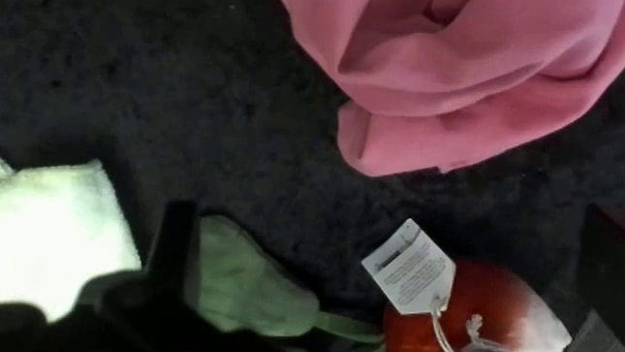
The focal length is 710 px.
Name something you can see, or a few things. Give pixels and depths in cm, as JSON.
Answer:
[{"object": "radish", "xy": [459, 335], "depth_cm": 30.7}]

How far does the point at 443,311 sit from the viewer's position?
1.027ft

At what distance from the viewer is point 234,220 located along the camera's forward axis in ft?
1.151

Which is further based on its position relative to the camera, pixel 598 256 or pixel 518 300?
pixel 518 300

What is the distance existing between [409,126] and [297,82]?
6.0cm

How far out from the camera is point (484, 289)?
0.320 meters

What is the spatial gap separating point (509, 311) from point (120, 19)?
20.8 cm

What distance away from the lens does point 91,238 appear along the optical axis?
11.96 inches

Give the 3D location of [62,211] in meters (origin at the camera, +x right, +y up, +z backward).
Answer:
(-0.104, -0.015, -0.290)

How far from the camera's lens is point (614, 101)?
1.109ft

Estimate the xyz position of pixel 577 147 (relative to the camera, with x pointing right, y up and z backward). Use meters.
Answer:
(0.125, 0.014, -0.348)

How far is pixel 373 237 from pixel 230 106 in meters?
0.101

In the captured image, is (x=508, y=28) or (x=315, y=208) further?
(x=315, y=208)

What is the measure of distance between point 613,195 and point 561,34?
147 millimetres

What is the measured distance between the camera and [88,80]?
30.9 cm

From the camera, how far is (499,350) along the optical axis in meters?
0.299

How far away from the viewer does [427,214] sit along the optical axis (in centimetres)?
35.9

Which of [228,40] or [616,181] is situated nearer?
[228,40]
